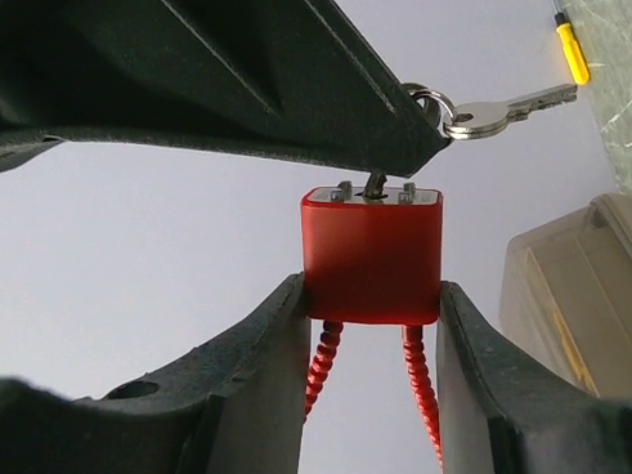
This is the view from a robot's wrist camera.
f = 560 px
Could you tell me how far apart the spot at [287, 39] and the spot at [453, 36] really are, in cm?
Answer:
66.1 cm
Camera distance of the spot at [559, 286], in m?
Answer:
0.477 m
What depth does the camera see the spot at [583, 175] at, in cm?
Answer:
69.3 cm
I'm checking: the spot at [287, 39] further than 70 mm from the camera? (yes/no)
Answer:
Yes
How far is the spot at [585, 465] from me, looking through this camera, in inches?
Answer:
1.5 in
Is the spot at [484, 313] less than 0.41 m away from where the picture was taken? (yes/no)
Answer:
No
